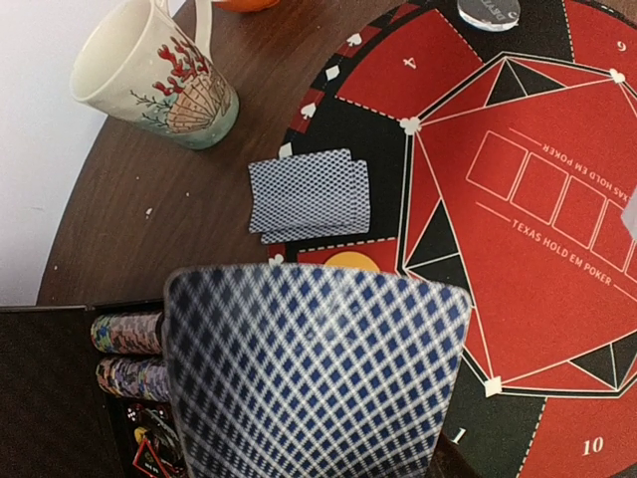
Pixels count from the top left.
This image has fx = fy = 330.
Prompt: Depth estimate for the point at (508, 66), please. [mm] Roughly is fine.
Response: 225 millimetres

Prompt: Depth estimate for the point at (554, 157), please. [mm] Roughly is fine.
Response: 210 millimetres

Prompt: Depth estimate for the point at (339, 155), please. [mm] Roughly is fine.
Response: 248 millimetres

